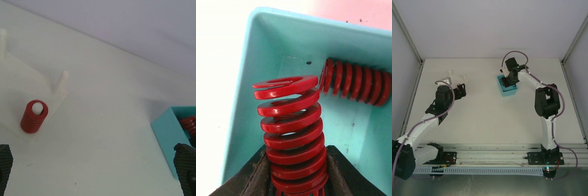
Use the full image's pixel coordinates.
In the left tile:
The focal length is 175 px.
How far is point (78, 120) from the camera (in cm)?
32.8
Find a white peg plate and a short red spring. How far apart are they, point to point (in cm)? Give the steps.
White peg plate: pixel (2, 87), depth ≈ 28.6 cm
Short red spring: pixel (34, 116), depth ≈ 22.6 cm
Gap across the image ≈ 8.3 cm
Depth gap = 28.6 − 22.6 = 6.0 cm
Distance = √(gap across the image² + depth gap²) = √(8.3² + 6.0²) = 10.2 cm
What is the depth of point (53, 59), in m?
0.391
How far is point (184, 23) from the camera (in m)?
0.480
